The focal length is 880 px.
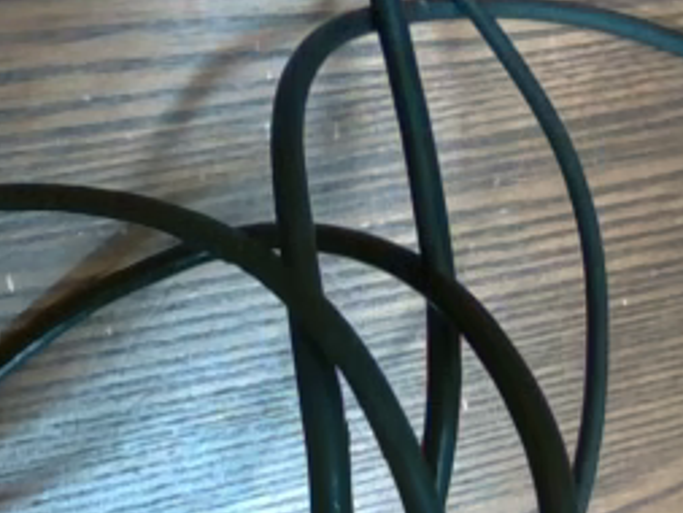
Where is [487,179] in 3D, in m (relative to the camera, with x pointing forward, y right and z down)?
(0.177, 0.029, -0.015)

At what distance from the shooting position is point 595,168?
183mm

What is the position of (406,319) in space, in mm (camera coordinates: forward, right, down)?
(183, 13, 13)

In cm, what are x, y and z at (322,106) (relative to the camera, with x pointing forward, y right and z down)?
(16.2, -0.3, -2.7)

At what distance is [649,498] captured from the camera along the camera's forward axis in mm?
221

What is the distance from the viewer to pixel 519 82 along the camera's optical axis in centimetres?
16.6

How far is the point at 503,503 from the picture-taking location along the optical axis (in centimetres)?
20.8

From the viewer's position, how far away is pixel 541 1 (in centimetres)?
16.5

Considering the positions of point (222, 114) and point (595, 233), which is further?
point (595, 233)

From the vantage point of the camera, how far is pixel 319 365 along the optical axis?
0.331ft

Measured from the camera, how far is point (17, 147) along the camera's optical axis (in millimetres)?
150

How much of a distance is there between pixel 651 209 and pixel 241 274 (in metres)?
0.090

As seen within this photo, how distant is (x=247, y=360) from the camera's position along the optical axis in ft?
0.577

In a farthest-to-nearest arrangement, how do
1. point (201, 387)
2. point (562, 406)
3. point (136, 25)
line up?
point (562, 406) > point (201, 387) > point (136, 25)

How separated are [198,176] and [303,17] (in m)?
0.034

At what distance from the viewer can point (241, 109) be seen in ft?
0.518

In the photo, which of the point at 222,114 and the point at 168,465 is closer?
the point at 222,114

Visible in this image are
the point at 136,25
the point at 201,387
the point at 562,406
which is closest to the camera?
the point at 136,25

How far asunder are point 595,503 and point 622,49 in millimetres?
111

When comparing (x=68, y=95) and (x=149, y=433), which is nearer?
(x=68, y=95)

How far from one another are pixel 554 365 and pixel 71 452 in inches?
4.16

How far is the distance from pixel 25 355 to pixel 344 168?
0.068 metres

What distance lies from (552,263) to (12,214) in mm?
108
